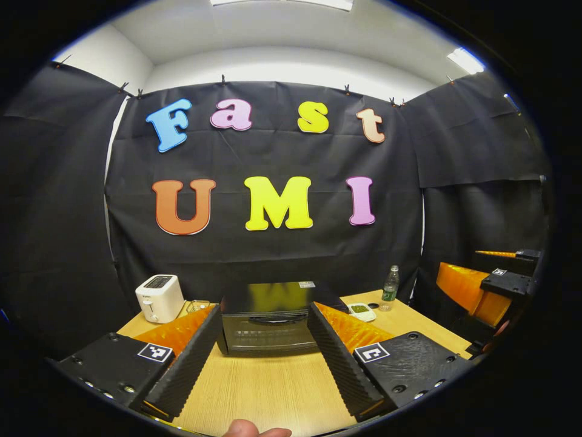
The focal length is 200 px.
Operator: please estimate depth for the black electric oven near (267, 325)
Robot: It's 15.0 inches away.
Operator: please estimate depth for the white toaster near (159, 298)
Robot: It's 18.5 inches away.
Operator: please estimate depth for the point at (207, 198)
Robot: It's 32.8 inches away.
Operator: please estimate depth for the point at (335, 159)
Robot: It's 37.6 inches away.
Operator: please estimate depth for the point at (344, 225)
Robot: It's 38.2 inches away.
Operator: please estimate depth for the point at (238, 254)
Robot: It's 34.0 inches away.
